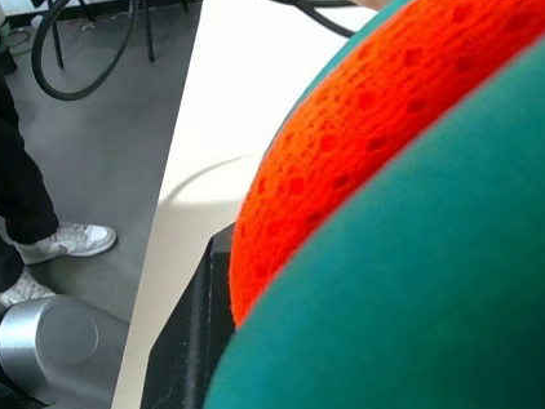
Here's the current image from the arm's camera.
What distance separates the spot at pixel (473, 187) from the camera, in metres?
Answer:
0.052 m
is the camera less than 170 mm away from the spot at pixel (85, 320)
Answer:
no
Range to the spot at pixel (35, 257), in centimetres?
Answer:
125.3 cm
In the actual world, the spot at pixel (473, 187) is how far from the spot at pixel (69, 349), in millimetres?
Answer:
399 mm
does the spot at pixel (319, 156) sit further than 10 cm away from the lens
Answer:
no
